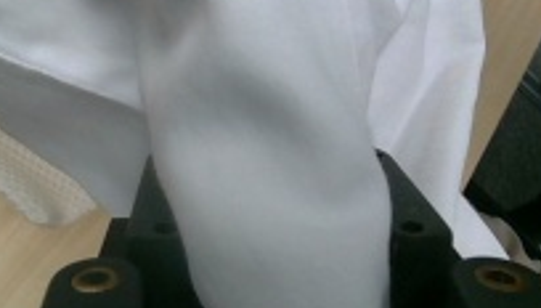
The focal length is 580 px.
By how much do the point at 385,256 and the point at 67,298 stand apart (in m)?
0.041

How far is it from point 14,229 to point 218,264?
0.786 ft

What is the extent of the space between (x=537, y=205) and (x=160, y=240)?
2.216ft

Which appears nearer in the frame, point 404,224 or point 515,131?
point 404,224

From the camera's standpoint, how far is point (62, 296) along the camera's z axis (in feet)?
0.220

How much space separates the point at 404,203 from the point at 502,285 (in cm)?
1.9

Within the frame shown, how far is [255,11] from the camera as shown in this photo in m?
0.072

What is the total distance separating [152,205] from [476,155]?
1.211 feet

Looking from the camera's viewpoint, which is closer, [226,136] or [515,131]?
[226,136]

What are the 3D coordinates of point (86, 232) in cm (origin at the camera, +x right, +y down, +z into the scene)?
(-9.7, 4.1, 29.2)

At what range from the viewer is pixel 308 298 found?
71 millimetres

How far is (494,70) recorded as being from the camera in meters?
0.444

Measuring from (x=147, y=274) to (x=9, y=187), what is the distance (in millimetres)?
213

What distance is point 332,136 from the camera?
73 mm

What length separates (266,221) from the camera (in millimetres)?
72

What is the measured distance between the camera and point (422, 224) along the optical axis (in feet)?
0.271

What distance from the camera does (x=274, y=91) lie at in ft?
0.234

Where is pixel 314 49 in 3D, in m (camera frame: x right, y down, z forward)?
(0.005, -0.013, 0.073)

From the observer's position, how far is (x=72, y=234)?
0.949 feet

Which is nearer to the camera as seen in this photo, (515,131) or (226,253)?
(226,253)

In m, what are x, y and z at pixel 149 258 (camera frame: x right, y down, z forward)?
(-0.017, 0.015, 0.080)
